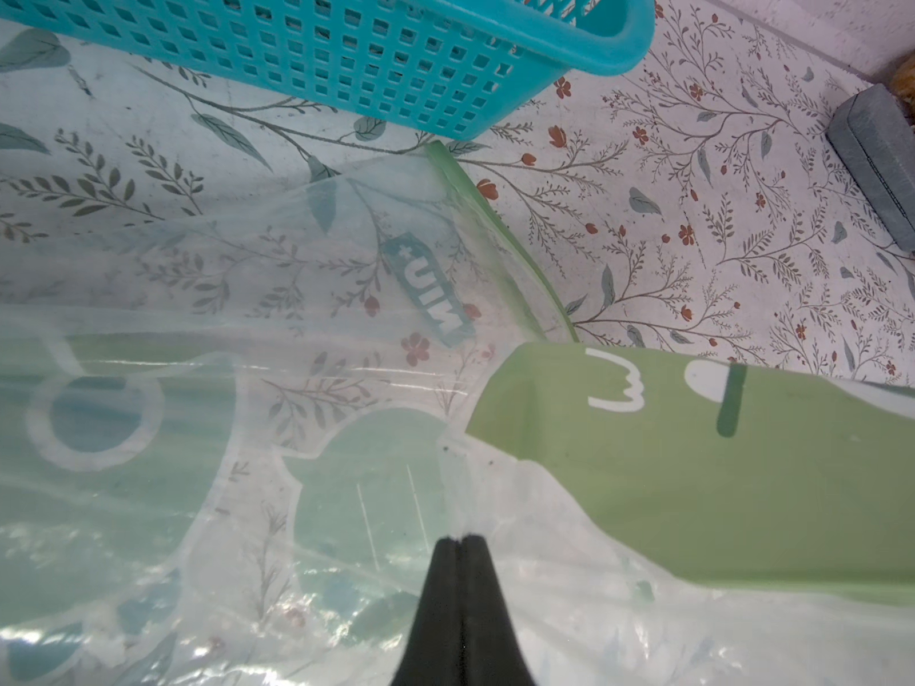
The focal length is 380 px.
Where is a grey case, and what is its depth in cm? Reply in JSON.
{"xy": [871, 134], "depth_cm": 35.6}
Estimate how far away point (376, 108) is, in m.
0.202
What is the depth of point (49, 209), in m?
0.161
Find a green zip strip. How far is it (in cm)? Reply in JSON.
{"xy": [440, 155], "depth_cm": 22.6}
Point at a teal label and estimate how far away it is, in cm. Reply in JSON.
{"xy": [421, 277], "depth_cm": 21.1}
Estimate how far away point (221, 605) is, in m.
0.160
